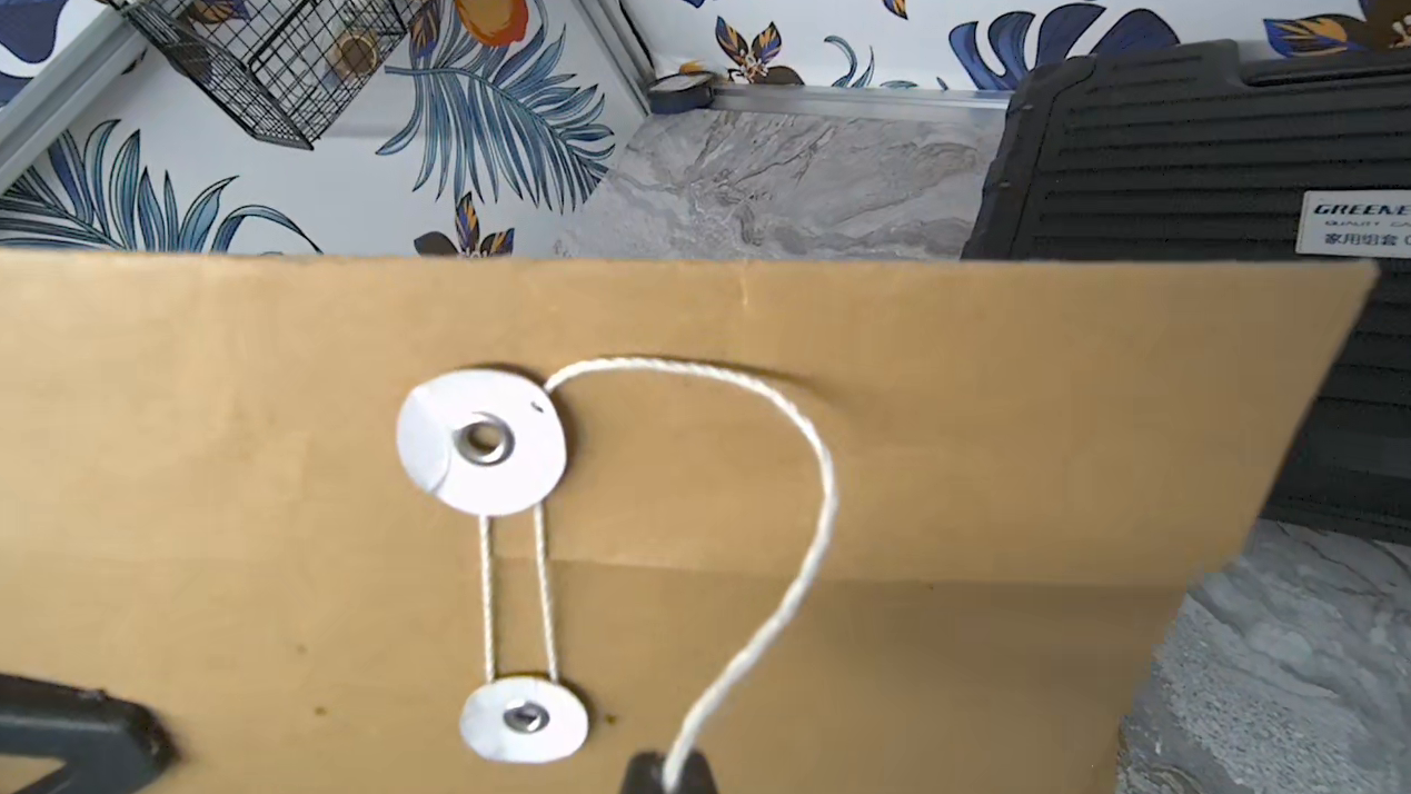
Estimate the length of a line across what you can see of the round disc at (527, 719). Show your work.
Real span ≈ 2.4 cm
Opposite edges: (460, 719), (588, 719)
Apparent span = 588 - 460 = 128 px
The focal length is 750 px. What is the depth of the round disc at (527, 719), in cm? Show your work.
Depth = focal length × real span / apparent span = 750 × 2.4 / 128 = 14.1 cm
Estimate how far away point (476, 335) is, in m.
0.10
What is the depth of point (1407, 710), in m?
0.33
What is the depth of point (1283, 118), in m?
0.43
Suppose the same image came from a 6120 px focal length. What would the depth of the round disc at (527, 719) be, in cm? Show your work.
Depth = focal length × real span / apparent span = 6120 × 2.4 / 128 = 114.8 cm
